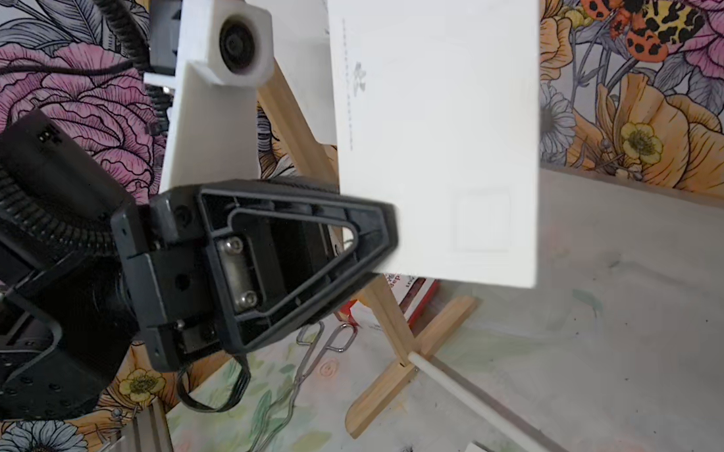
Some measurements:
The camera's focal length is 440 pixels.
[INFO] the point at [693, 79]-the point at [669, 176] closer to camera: the point at [693, 79]
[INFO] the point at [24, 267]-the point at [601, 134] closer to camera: the point at [24, 267]
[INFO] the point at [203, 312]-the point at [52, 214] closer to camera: the point at [203, 312]
